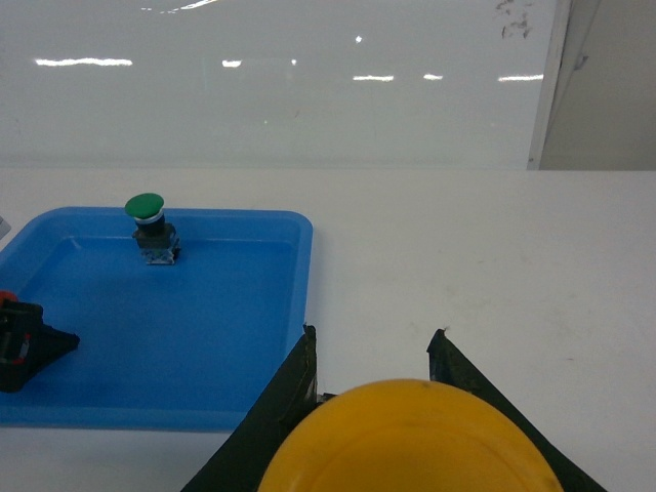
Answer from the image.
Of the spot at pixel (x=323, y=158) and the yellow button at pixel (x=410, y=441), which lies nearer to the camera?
The yellow button at pixel (x=410, y=441).
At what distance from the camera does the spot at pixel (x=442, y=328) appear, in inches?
Approximately 15.9 inches.
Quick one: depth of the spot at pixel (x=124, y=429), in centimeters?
Approximately 32.1 centimeters.
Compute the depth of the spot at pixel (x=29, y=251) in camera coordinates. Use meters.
Approximately 0.446 meters.
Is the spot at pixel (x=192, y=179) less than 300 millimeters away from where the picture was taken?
No.
